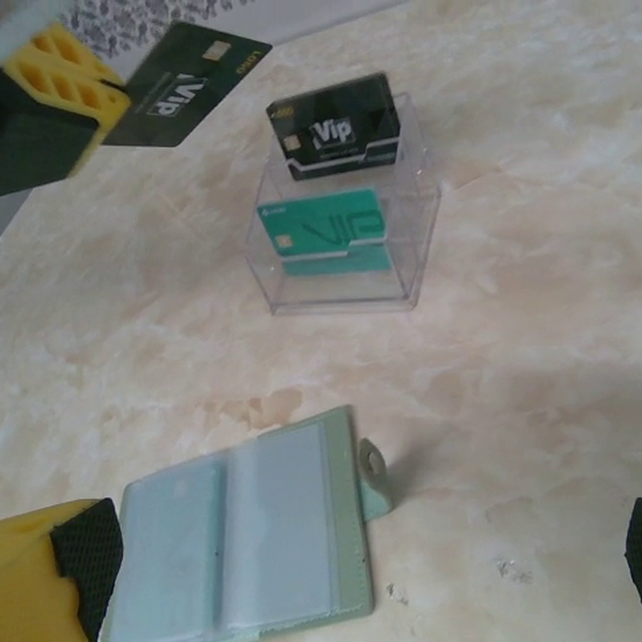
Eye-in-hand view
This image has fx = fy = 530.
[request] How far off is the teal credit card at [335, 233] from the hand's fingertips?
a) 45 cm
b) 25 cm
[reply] b)
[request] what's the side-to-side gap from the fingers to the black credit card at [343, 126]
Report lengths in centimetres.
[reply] left: 2 cm
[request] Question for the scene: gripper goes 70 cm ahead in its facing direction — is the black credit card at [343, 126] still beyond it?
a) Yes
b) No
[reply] b)
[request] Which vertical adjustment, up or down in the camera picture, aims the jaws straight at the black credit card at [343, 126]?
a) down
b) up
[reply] b)
